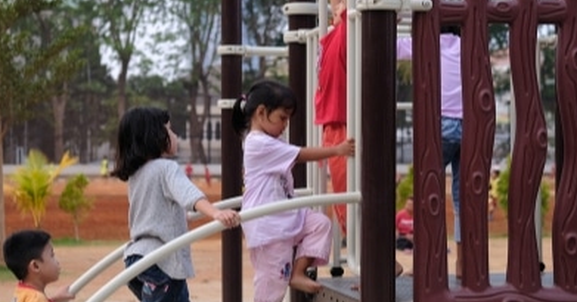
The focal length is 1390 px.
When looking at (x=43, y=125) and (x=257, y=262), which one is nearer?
(x=257, y=262)

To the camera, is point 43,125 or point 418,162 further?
point 43,125

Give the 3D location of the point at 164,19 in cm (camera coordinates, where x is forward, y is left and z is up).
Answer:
(5615, 500, 530)

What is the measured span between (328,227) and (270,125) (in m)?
0.42

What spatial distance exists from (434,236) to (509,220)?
301 mm

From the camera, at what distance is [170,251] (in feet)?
14.4

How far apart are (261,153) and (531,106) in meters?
1.00

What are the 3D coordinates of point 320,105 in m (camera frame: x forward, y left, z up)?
(5.45, -0.13, 0.18)

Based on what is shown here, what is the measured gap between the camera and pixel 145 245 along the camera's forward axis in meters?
5.25

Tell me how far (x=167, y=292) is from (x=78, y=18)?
5094 cm

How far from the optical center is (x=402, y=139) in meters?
53.3

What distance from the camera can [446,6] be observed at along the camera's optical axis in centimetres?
436

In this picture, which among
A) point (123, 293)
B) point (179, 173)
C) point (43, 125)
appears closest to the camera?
point (179, 173)

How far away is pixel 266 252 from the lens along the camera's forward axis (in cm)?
491

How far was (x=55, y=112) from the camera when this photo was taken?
2125 inches

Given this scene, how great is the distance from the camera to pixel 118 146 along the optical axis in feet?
17.4

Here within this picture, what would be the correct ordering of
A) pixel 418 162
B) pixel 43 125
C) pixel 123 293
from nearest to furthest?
pixel 418 162 < pixel 123 293 < pixel 43 125

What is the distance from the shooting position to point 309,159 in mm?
4859

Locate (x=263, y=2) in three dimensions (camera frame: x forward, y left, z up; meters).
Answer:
(56.57, 1.02, 6.06)

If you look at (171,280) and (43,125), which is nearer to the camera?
(171,280)

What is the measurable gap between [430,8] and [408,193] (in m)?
15.0

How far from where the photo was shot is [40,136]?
179 ft

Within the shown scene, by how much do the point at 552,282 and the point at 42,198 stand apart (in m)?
15.1
